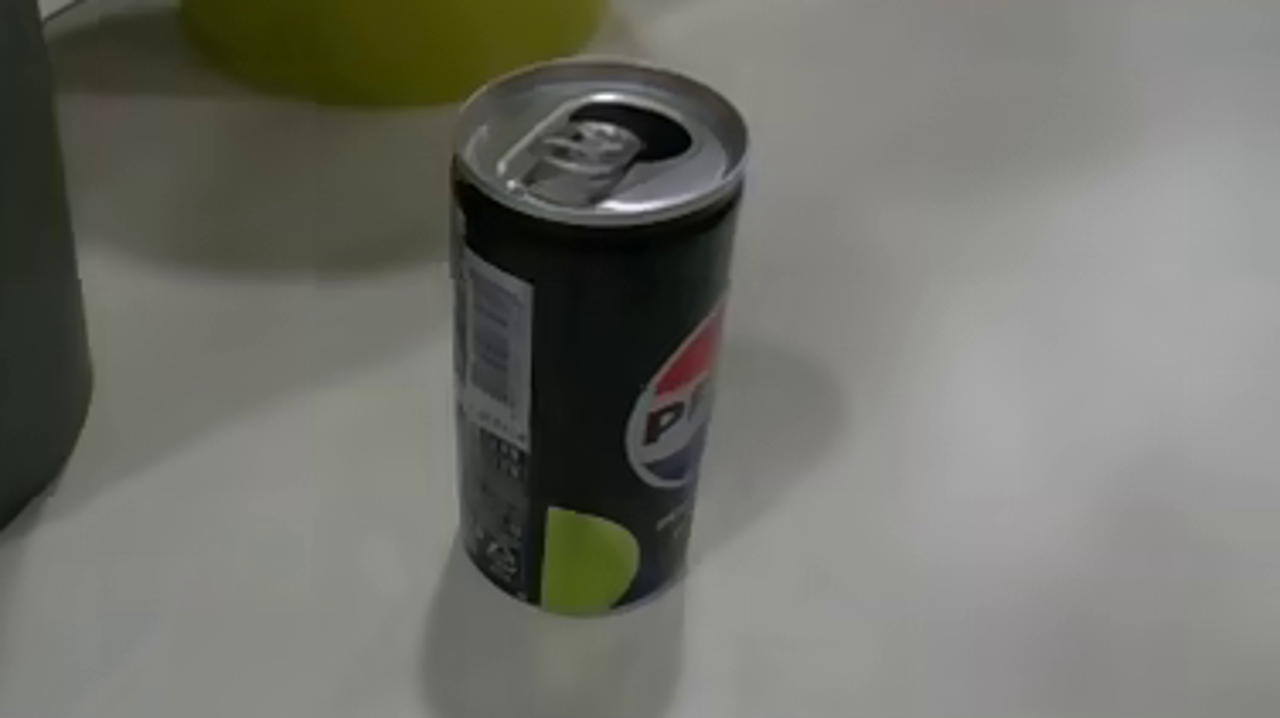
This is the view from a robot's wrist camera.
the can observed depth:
9.2 in.
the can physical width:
2.0 in.
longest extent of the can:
4.4 in.
